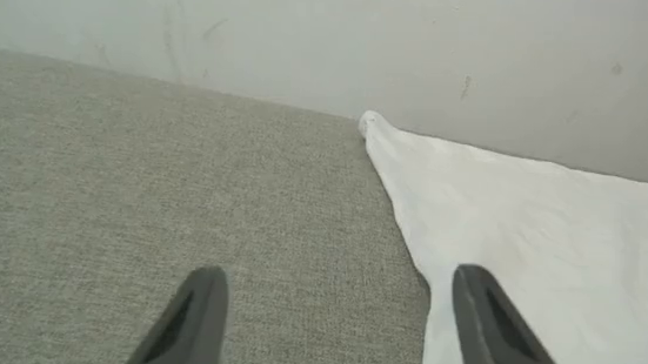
Input: Please determine whether the point at (427, 126) is closer to the camera than the point at (128, 262).
A) Yes
B) No
Output: B) No
Input: Would the point at (394, 346) be farther from the viewpoint than the point at (306, 224)?
A) Yes
B) No
Output: B) No
Input: What depth does the camera see the point at (8, 278) at?
A) 391 mm
B) 104 mm
C) 201 mm
D) 53 mm
Output: C) 201 mm
Input: How far would I have to move to get from the point at (8, 278) to the point at (128, 262) in a straight line?
A) 57 mm
B) 18 mm
C) 27 mm
D) 39 mm
Output: D) 39 mm
Input: Give me the depth of the point at (77, 45).
A) 552 mm
B) 807 mm
Output: A) 552 mm
Input: Distance, the point at (77, 45) to the point at (427, 126)?
A) 2968 mm
B) 686 mm
C) 330 mm
D) 1427 mm
Output: C) 330 mm
Input: Between the point at (306, 224) and the point at (192, 175), how far is it?
A) 32 mm
B) 62 mm
Output: B) 62 mm
